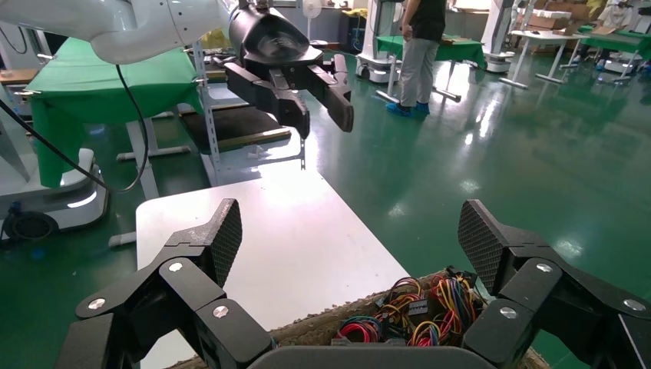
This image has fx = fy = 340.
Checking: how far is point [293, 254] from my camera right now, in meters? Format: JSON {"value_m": 0.81}
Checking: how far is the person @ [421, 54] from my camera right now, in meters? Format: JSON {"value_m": 3.03}
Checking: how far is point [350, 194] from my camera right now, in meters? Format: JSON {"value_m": 2.19}
